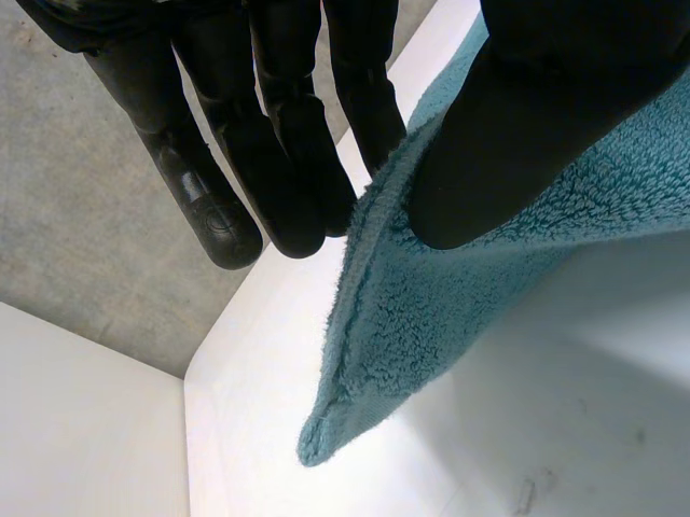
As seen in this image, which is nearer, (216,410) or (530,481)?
(530,481)

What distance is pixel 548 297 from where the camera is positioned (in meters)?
0.225

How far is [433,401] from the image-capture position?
25.4 cm

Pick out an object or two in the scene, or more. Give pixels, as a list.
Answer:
- towel (453, 312)

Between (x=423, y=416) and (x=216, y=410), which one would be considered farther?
(x=216, y=410)

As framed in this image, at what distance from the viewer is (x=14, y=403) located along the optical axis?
0.435 m

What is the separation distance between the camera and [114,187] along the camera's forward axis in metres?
0.599

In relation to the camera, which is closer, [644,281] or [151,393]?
[644,281]

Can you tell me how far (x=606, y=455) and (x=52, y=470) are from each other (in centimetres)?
45.3

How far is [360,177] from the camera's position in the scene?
1.872 feet

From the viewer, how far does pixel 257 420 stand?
0.418m

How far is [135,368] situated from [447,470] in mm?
552

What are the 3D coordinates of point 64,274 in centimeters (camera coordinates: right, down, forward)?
(-40.5, 1.7, 60.3)

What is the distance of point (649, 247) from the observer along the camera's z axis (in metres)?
0.200

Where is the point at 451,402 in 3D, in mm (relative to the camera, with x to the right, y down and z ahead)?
(61, 81, 244)

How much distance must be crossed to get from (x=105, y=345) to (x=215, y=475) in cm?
33.4

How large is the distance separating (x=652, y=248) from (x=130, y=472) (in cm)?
49.7

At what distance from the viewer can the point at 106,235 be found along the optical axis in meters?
0.611
